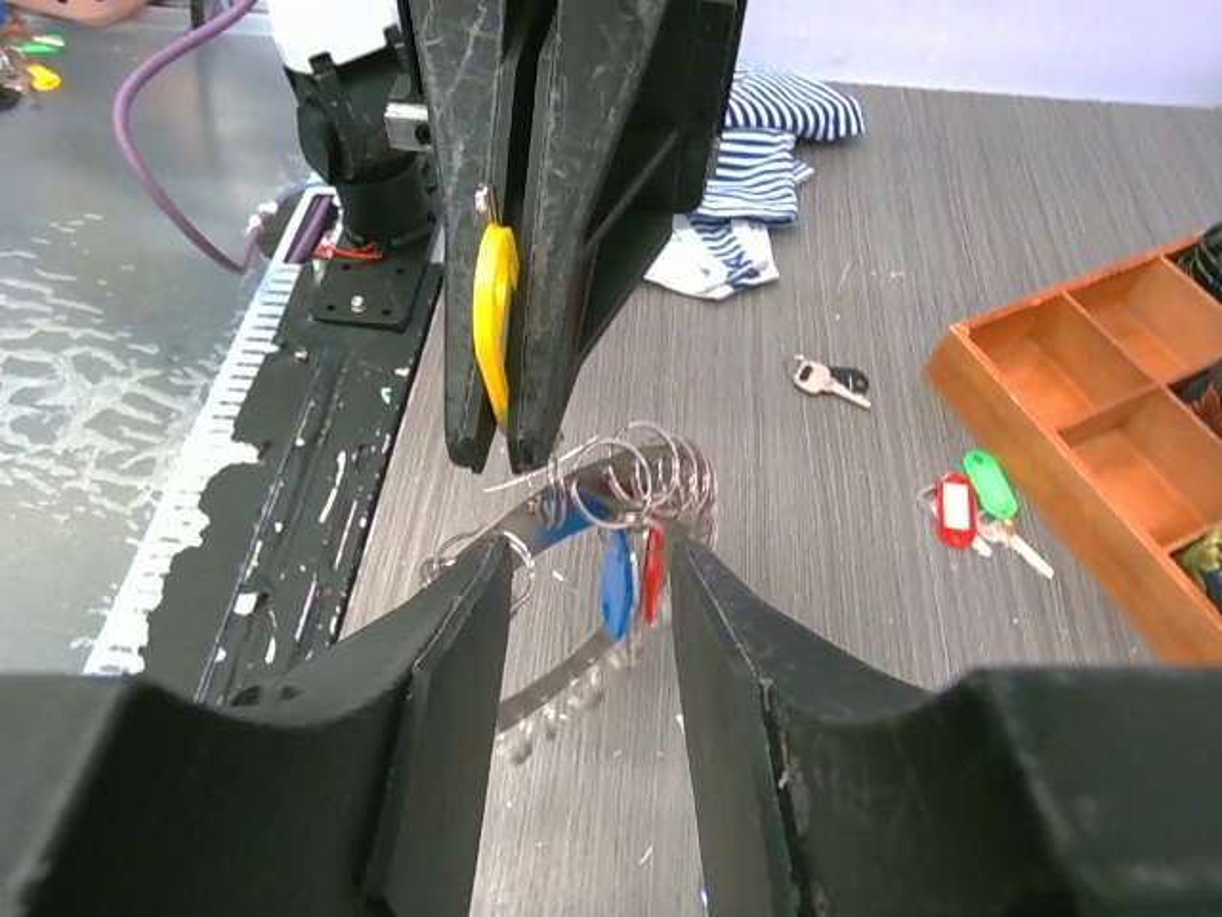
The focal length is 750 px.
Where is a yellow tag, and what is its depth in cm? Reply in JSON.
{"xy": [499, 249], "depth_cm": 11.4}
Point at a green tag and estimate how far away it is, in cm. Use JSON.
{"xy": [982, 469], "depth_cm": 46.7}
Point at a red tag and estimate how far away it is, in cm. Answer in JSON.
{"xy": [957, 497], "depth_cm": 45.6}
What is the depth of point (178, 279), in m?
0.548
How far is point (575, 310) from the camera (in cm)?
13.8
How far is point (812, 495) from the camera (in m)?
0.461
